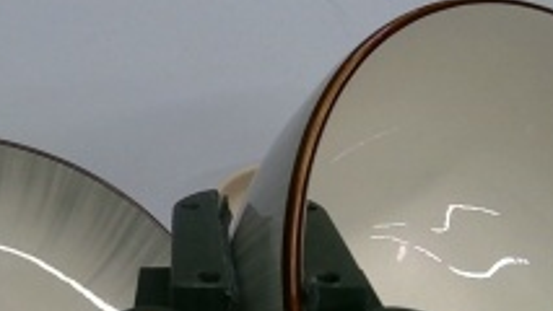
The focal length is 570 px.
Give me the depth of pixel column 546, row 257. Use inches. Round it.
5
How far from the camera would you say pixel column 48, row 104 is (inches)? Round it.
9
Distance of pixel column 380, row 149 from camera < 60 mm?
no
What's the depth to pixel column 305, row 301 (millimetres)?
73
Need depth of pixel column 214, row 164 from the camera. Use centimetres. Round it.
23
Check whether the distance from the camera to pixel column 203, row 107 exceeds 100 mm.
yes
